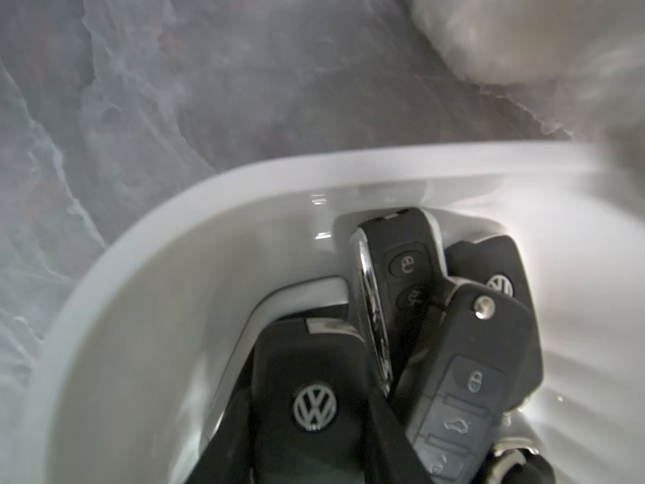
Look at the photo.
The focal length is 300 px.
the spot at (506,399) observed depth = 4.2 in
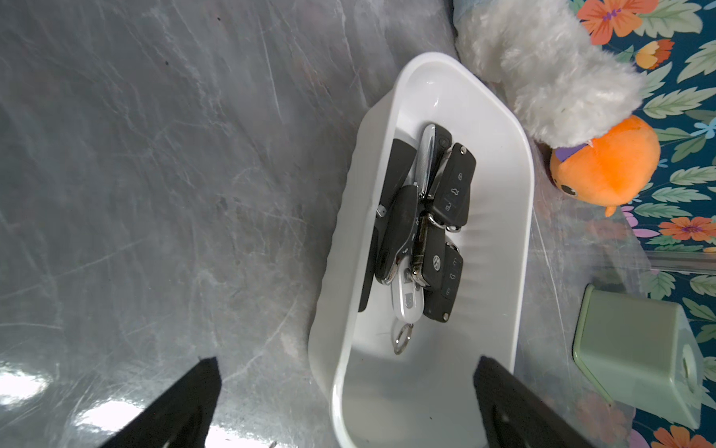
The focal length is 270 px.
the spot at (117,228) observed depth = 5.5 in
